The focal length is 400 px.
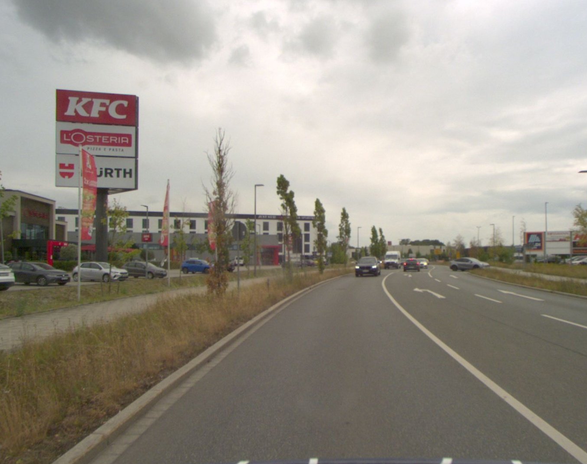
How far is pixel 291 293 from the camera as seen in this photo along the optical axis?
658 inches

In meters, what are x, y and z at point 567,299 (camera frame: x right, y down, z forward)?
(10.98, 2.70, 15.05)

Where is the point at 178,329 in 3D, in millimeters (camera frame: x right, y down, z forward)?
(-2535, 2177, 8820)

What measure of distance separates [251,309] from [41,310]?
19.4ft

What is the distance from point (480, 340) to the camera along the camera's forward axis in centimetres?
759

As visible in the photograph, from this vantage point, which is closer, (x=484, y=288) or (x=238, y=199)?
(x=238, y=199)

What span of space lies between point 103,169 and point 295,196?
99.3 feet

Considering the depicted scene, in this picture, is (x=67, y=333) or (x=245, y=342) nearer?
(x=245, y=342)

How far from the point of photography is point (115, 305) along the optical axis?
520 inches

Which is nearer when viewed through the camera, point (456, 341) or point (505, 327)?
point (456, 341)

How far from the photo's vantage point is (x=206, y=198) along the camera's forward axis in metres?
11.7

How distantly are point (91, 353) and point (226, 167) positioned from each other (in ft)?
22.2

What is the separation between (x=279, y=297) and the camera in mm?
14322

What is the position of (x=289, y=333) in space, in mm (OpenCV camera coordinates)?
(-61, 2297, 8766)

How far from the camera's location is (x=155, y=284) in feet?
100

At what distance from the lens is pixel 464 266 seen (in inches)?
1786

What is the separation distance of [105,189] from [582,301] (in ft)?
149

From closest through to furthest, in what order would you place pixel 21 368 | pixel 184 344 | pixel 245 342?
pixel 21 368 → pixel 184 344 → pixel 245 342

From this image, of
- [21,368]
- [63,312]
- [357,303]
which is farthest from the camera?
[357,303]

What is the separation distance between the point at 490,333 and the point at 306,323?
4338 mm

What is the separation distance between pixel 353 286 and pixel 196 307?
43.7 ft

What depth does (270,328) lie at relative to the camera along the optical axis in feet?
30.7

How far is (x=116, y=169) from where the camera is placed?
1771 inches
